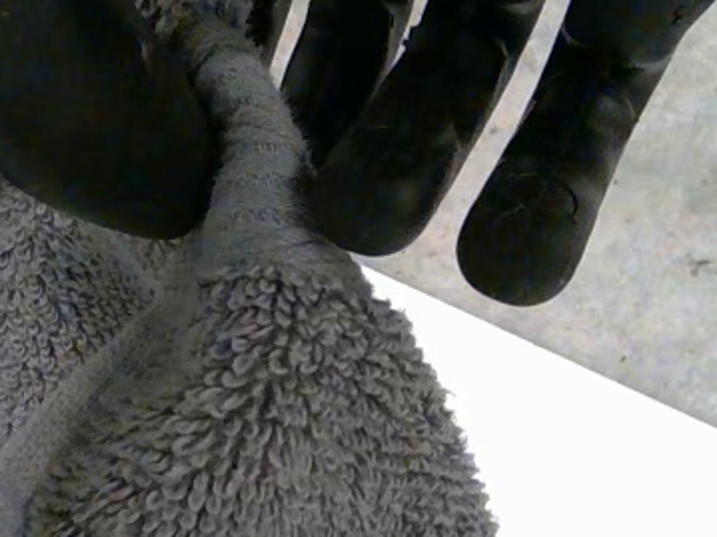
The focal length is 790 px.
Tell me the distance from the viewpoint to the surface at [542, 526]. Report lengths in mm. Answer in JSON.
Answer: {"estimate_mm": 458}
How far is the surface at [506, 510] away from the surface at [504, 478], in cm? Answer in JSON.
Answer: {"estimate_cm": 2.7}
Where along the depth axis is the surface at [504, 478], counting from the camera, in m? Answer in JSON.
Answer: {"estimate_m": 0.482}
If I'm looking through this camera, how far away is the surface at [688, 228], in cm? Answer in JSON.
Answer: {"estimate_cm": 59.2}
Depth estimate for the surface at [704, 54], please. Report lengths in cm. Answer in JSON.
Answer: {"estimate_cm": 56.6}
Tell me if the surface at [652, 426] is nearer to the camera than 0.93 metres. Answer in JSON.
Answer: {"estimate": true}
